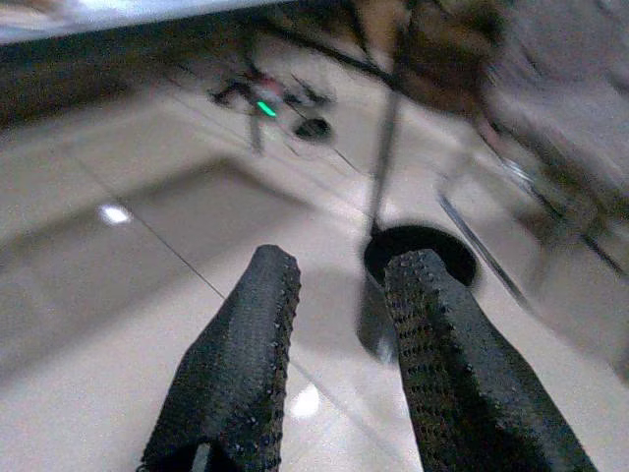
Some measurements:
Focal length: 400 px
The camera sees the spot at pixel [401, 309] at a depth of 3.7 inches.
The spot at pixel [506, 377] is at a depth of 2.4 inches.
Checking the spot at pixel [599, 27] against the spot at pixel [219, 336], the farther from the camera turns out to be the spot at pixel [599, 27].
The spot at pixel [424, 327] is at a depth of 3.1 inches.
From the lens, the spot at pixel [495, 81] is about 40.3 inches away.
